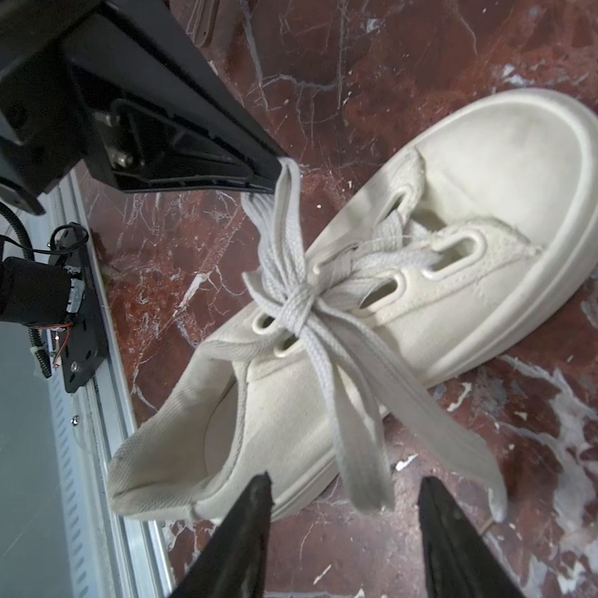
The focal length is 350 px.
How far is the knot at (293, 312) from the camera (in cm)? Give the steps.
Real size ≈ 1.7 cm
Edge pixels: (286, 328), (307, 283)
Size in pixels = √((307 - 286)² + (328 - 283)²) = 50 px
Distance = focal length × real size / size in pixels = 350 × 1.7 / 50 = 11.9 cm
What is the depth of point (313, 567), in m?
0.19
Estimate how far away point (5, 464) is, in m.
0.43
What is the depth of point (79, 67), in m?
0.11
